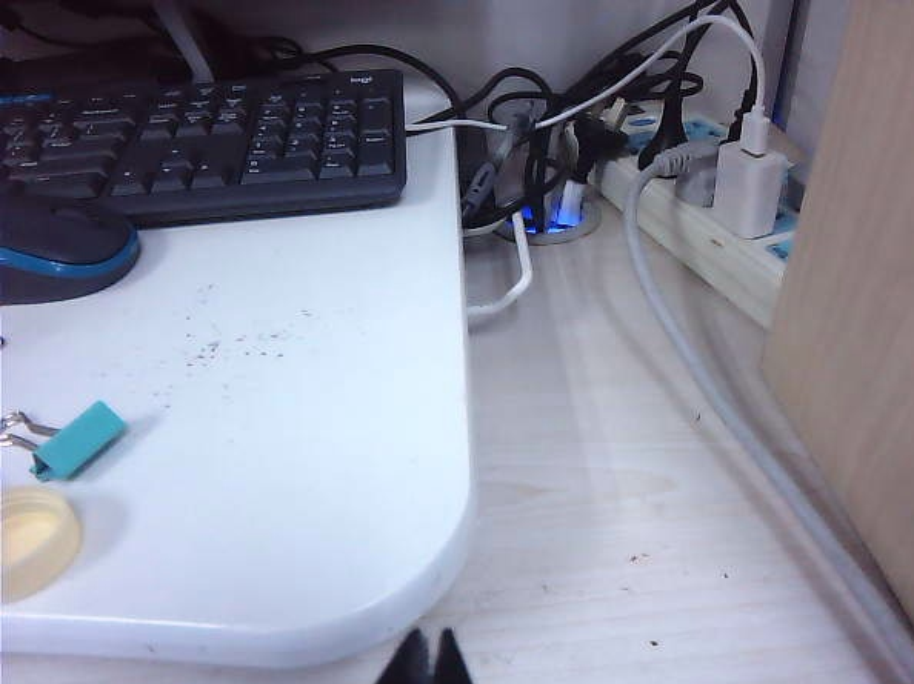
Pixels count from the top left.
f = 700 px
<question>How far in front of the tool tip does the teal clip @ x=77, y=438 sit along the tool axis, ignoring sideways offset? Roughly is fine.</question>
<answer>It's 11 cm.</answer>
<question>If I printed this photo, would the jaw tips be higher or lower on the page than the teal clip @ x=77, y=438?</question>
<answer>In the photo, the jaw tips appear lower than the teal clip @ x=77, y=438.</answer>
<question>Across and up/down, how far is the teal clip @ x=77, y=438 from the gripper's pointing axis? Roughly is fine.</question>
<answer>Move the gripper 12 cm to the left and 5 cm down.</answer>
